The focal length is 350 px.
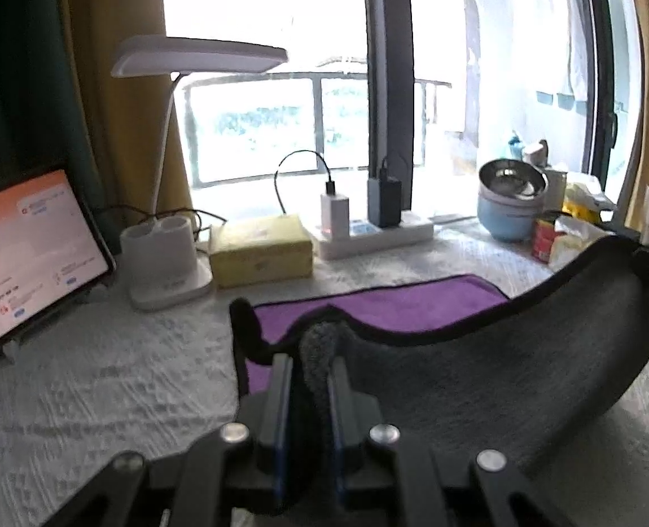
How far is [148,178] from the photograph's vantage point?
43.5cm

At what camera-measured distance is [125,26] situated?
0.31m

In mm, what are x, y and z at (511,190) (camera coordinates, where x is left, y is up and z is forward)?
(-306, 121, 498)

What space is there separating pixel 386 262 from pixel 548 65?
1777mm

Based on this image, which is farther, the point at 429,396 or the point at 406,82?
the point at 406,82

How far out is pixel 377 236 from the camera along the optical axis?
487mm

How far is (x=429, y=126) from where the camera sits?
2099mm

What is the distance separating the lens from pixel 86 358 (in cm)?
27.0

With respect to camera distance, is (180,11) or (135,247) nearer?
(135,247)

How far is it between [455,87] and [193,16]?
1962 mm

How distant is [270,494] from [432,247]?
0.48m

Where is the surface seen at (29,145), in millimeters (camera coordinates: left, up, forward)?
(404, 174, 327)

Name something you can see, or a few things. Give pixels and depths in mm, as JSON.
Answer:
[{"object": "white desk lamp", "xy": [167, 267], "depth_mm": 390}, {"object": "yellow tissue box", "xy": [261, 253], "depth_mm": 390}, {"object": "lit tablet", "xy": [12, 256], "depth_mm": 280}, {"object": "towel", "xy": [489, 369], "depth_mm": 144}]

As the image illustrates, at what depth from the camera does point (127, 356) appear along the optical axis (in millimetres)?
278

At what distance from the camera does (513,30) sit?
4.687ft

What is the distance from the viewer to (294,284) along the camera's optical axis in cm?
40.7

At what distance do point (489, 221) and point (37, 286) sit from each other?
637 mm

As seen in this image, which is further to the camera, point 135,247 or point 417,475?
point 135,247
